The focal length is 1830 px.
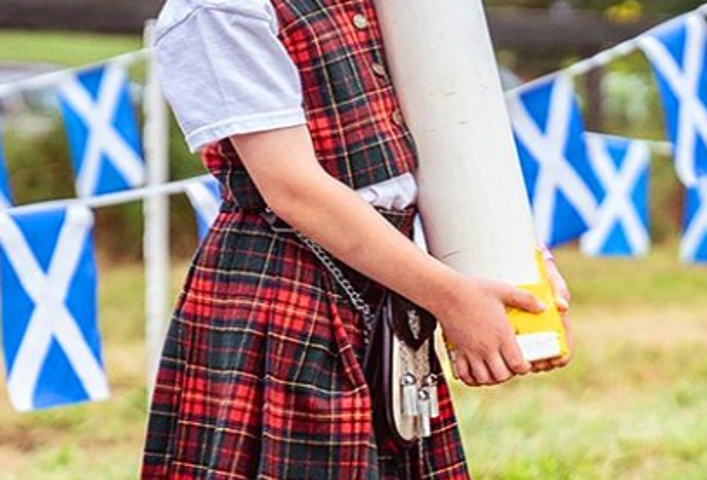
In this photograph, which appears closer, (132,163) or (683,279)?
(132,163)

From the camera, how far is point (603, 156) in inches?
187

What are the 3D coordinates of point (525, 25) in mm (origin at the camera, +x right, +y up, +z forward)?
(989, 1236, 10499)

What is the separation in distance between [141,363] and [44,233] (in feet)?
9.58

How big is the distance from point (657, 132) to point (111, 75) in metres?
6.84

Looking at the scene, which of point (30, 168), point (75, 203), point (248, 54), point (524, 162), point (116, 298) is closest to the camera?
point (248, 54)

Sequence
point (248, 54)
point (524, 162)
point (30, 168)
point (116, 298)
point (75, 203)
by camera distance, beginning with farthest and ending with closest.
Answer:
point (30, 168) → point (116, 298) → point (524, 162) → point (75, 203) → point (248, 54)

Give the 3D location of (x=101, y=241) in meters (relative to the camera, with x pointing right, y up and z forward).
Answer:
(-1.24, -0.01, 9.24)

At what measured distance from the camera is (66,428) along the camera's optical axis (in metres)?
5.46

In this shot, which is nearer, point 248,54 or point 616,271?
point 248,54

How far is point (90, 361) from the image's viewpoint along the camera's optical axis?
356 cm

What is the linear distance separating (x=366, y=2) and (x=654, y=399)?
3.77 meters

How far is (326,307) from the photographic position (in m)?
2.00

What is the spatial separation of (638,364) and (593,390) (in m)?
0.47

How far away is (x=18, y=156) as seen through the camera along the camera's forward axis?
371 inches

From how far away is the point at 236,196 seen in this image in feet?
6.71

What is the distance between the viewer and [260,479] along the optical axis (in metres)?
1.98

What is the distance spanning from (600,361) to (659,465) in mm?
1879

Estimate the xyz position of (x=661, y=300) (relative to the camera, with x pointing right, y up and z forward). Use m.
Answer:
(1.38, -0.27, 8.15)

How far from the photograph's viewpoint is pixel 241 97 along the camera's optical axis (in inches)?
75.1

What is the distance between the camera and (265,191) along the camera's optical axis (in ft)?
6.35

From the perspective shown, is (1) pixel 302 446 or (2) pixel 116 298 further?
(2) pixel 116 298

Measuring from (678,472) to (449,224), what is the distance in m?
2.44
